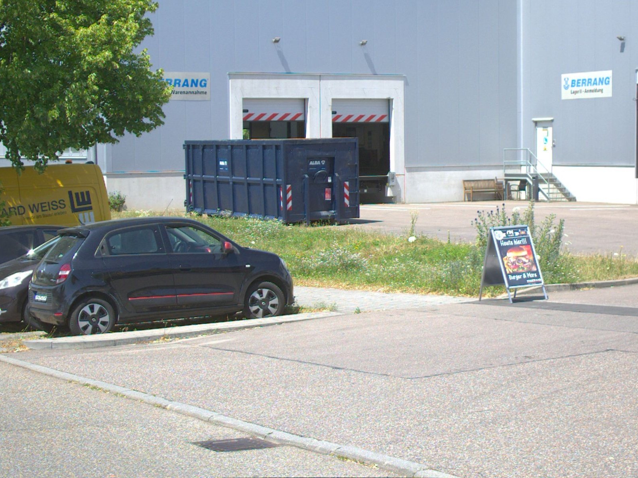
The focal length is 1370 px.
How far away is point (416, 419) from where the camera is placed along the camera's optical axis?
1035cm

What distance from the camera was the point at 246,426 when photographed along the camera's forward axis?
10490mm

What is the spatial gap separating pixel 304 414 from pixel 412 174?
43673 millimetres

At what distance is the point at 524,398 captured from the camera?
10925 millimetres

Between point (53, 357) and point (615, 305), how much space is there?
7.24 meters

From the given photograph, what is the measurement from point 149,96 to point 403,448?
51.8 ft

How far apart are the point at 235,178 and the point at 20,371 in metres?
27.1

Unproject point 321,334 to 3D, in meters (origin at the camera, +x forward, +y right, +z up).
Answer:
(16.61, 0.04, -1.15)

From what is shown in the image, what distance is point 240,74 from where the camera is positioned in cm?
5036

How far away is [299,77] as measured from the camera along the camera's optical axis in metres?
51.5

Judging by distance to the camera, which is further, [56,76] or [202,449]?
[56,76]

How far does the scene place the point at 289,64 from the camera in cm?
5133

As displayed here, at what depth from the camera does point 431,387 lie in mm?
11921

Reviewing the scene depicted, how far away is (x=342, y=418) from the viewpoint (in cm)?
1056

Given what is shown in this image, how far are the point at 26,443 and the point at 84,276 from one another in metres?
7.74

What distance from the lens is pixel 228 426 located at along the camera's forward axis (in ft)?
34.8

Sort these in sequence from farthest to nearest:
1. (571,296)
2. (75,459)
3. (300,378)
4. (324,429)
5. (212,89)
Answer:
(212,89), (571,296), (300,378), (324,429), (75,459)

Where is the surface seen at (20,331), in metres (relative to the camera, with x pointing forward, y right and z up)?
(19.83, -4.32, -1.33)

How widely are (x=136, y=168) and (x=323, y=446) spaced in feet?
131

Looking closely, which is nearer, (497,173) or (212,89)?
(212,89)

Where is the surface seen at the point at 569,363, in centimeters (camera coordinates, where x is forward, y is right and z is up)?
(1311, 240, -118)

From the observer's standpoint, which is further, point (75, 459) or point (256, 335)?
point (256, 335)

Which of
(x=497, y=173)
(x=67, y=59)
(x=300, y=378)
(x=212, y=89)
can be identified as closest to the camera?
(x=300, y=378)
